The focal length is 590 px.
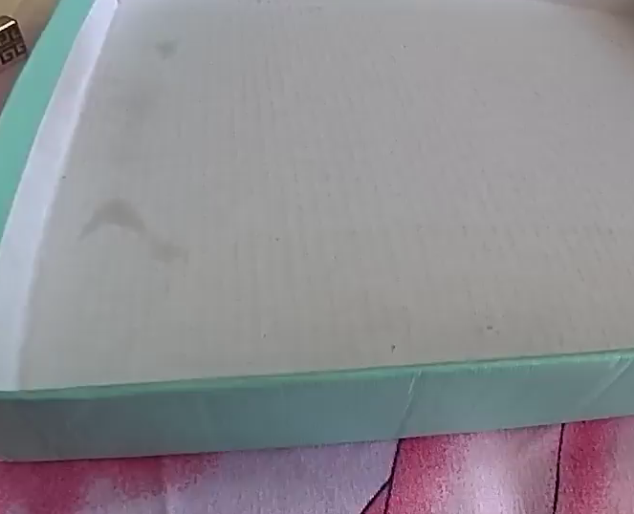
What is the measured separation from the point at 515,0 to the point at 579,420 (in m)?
0.231

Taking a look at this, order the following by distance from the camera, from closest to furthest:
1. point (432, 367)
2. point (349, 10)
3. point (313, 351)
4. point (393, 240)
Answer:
point (432, 367) → point (313, 351) → point (393, 240) → point (349, 10)

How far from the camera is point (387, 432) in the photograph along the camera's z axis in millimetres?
110

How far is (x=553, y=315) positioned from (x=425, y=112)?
86mm

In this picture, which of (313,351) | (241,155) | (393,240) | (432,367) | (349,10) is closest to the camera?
(432,367)

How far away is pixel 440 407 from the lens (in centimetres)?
10.3

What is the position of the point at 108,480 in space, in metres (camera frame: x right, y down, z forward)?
(-0.042, 0.044, 0.107)

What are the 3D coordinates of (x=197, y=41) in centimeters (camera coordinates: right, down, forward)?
(-4.5, -8.9, 22.4)

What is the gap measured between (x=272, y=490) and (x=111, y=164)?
0.366 feet

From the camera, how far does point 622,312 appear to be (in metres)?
0.140

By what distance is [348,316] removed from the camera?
136mm

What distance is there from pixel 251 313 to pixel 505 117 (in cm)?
11.8

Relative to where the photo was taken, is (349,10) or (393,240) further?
(349,10)

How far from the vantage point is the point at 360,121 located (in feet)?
0.614

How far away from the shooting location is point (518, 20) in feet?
0.832

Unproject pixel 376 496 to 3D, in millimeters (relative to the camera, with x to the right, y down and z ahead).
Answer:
(12, 46, 108)

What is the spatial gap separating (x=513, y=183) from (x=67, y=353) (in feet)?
0.434

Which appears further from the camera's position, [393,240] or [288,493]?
[393,240]

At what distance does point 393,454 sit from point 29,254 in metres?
0.105

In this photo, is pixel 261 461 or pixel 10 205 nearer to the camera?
pixel 261 461

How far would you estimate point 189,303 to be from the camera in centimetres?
13.7

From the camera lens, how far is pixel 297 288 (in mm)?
140

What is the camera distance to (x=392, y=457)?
11.4 centimetres
